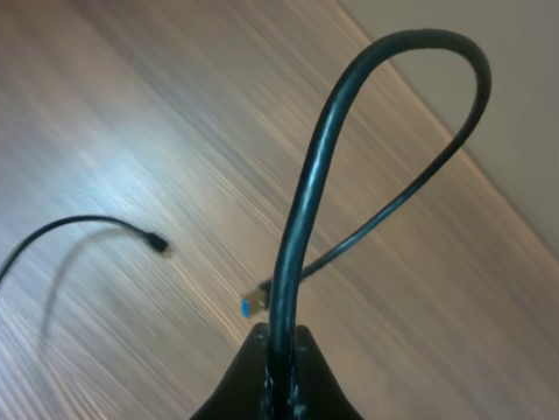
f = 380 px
Q: I want the one farther from the camera, the spot at (276,340) or the spot at (416,195).
A: The spot at (416,195)
Q: Find the distance between the spot at (528,247) and the camera. Use millimetres. Spell it out.
A: Four hundred eighty-eight millimetres
Q: How far is it from the spot at (23,33) over to the spot at (416,195), in millimetres? Spell it out.
A: Four hundred seventy-one millimetres
Q: Find the depth of the spot at (155,141). Use millimetres. Spell it out.
A: Four hundred millimetres
Q: What's the depth of the spot at (23,33) in this frame, in millimetres? Spell it out.
A: Three hundred ninety-two millimetres
Q: Please compute the straight-line distance between the spot at (476,284) and the spot at (276,340). Use millimetres. Spell it out.
A: Four hundred fifty-four millimetres
Q: What's the camera's distance to the spot at (476,284), in millimetres? Spell it out.
A: Four hundred fifty-seven millimetres
